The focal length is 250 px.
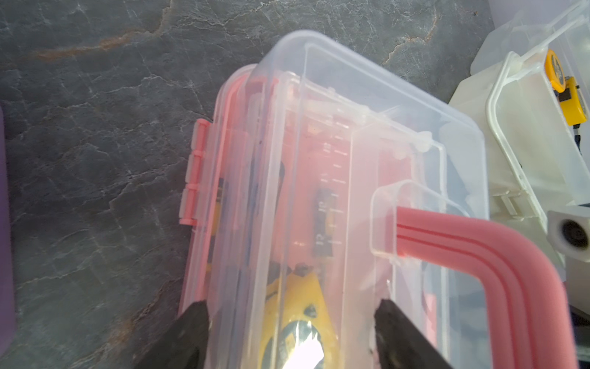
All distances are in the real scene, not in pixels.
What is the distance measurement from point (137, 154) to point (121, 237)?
0.172 feet

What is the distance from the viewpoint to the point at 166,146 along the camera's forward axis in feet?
0.580

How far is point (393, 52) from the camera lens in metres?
0.326

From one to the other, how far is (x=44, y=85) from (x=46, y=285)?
0.367ft

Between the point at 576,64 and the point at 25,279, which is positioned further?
the point at 576,64

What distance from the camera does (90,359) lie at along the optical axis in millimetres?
145

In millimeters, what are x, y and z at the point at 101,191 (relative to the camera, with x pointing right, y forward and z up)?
(-124, 155, -4)

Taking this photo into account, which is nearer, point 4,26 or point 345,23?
point 4,26

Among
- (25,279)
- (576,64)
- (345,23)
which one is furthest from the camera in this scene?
(576,64)

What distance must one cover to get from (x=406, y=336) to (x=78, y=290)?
0.176 meters

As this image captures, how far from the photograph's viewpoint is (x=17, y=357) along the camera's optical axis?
0.130m

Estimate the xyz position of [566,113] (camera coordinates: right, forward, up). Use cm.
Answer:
(40.0, 37.8, 9.9)

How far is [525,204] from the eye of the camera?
0.322m

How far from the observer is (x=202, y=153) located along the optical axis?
16.1 cm

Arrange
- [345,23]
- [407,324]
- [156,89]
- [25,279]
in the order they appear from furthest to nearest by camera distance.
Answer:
[345,23], [156,89], [25,279], [407,324]

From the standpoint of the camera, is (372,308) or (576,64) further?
(576,64)

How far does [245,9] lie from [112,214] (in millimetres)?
194

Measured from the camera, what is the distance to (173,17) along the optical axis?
0.188 metres

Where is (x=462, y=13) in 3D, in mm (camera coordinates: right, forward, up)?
(297, 445, 287)

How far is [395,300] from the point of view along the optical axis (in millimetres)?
148

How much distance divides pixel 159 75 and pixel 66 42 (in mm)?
55

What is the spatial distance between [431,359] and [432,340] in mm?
106

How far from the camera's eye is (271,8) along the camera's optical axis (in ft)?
0.771
